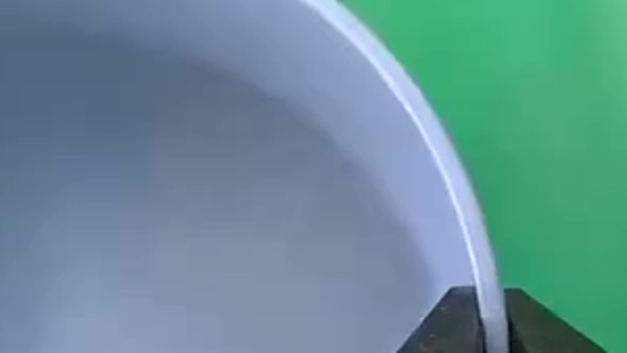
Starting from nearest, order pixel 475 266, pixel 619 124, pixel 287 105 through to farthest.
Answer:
pixel 475 266 < pixel 287 105 < pixel 619 124

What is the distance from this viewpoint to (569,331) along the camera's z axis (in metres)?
0.083

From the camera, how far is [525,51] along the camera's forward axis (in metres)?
0.474

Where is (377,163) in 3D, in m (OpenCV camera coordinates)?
(0.013, -0.002, 0.135)

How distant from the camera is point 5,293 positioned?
6.45 inches

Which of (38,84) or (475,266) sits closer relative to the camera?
(475,266)

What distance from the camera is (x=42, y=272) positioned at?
16.5 cm

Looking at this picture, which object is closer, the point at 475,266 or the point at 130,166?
the point at 475,266

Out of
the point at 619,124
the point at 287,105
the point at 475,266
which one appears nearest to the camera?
the point at 475,266

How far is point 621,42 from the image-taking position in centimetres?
43.9

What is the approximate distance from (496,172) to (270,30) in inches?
14.04

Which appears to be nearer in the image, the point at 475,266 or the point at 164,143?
the point at 475,266

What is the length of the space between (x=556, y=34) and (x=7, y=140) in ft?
1.313

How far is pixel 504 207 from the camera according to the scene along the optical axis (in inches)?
17.52

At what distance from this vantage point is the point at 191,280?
0.523ft

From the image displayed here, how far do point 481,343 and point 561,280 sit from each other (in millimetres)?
357

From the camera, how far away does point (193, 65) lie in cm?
14.7

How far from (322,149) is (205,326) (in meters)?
0.049

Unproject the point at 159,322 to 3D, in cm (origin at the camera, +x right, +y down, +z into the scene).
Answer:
(-3.4, 3.3, 16.1)

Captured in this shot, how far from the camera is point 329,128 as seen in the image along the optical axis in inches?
5.55

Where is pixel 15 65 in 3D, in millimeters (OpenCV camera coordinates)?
(-59, -22, 150)

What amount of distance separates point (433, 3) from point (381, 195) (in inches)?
16.44

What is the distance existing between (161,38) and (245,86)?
0.019 m
